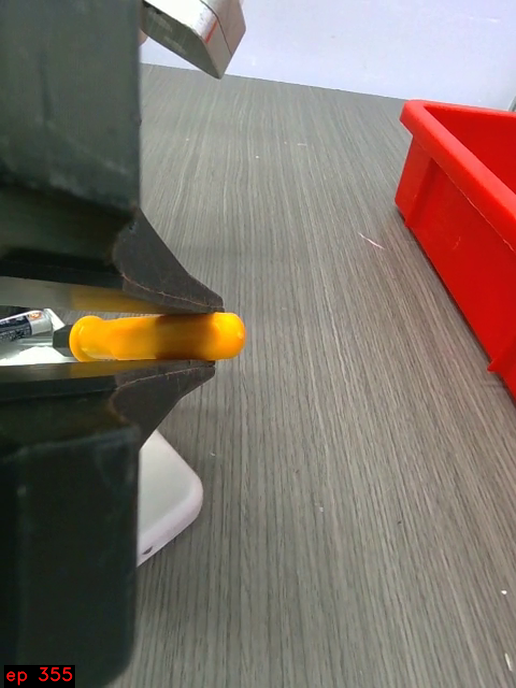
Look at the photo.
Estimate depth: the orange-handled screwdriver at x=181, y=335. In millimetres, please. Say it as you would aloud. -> One hundred thirty millimetres.
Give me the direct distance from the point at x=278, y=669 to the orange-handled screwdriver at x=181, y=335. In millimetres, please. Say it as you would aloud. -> One hundred six millimetres.
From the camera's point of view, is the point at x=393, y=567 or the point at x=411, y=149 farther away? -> The point at x=411, y=149.
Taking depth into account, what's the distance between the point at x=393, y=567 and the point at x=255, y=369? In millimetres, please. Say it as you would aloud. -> One hundred four millimetres.
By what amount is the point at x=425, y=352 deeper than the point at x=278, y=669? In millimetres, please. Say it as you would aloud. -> One hundred eight millimetres.
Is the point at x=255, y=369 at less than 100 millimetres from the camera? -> No.
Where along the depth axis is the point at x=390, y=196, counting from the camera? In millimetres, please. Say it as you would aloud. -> Three hundred seventy-one millimetres.
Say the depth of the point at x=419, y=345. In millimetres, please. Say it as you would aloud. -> Two hundred thirty-eight millimetres.
